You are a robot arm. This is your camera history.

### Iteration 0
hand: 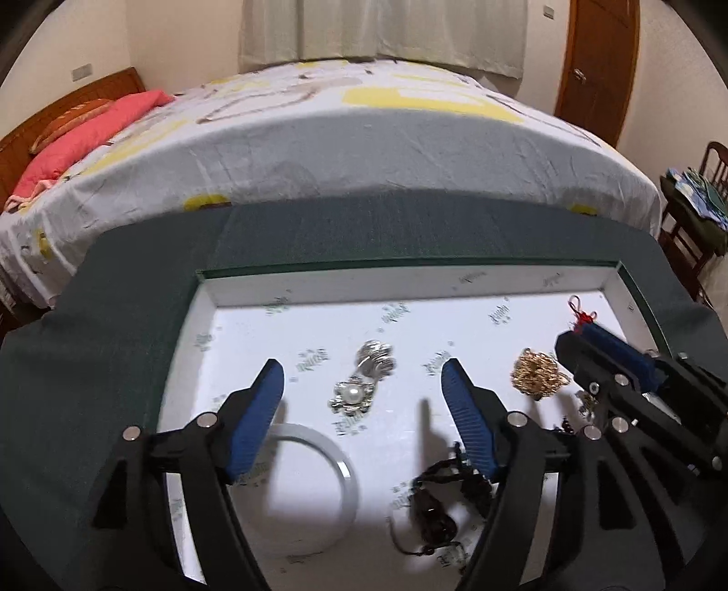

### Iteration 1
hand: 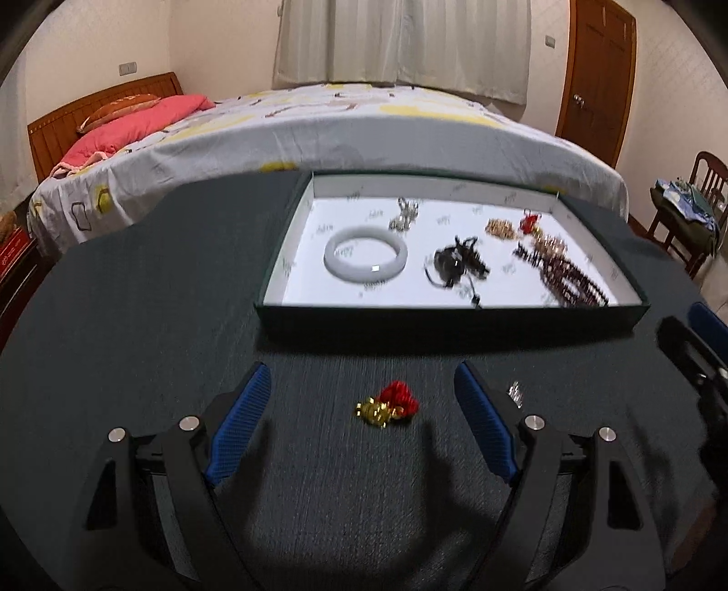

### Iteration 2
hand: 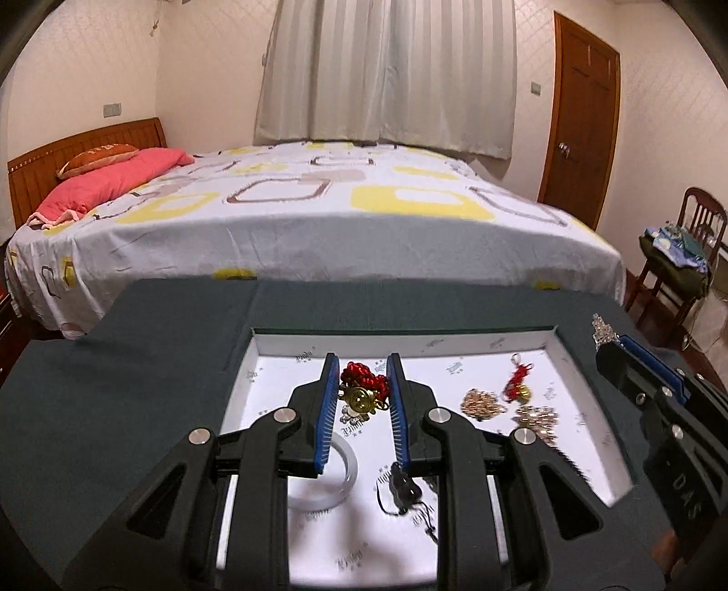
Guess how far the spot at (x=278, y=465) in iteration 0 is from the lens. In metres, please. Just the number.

0.117

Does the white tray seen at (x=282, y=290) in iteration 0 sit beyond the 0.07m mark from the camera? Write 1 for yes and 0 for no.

1

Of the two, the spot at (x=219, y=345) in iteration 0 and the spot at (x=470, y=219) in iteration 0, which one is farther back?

spot at (x=470, y=219) in iteration 0

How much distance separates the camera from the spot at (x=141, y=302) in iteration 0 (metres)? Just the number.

0.197

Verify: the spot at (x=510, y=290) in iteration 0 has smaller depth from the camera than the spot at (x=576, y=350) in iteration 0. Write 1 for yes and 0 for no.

0

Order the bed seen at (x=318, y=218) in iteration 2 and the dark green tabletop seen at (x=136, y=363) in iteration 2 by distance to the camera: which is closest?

dark green tabletop

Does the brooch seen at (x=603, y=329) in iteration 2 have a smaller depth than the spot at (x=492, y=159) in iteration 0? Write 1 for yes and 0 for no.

1

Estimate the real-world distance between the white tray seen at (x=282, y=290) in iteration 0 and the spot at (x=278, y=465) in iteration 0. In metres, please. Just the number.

0.103

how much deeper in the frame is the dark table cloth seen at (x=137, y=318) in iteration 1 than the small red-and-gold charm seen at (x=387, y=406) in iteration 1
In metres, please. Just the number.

0.046

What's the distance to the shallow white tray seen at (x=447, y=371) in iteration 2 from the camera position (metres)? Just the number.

0.258

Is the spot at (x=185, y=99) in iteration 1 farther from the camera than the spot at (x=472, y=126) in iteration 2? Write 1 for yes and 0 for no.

0

